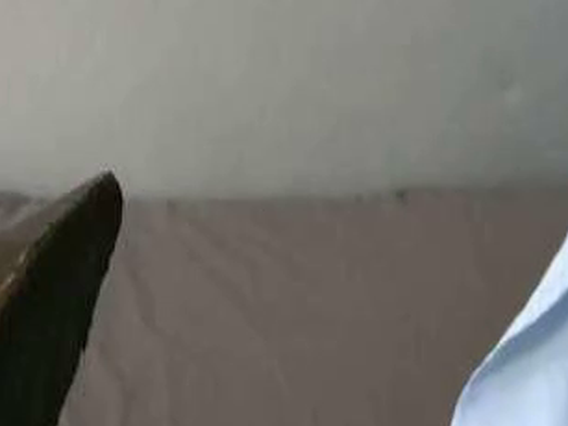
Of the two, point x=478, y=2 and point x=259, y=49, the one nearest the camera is point x=478, y=2.
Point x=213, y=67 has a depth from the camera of 0.611 m.
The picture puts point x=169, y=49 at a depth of 0.618 m.
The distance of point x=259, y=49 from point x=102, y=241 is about 0.481 m.
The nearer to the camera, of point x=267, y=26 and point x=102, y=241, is point x=102, y=241.
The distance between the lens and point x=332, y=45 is 0.552 m.
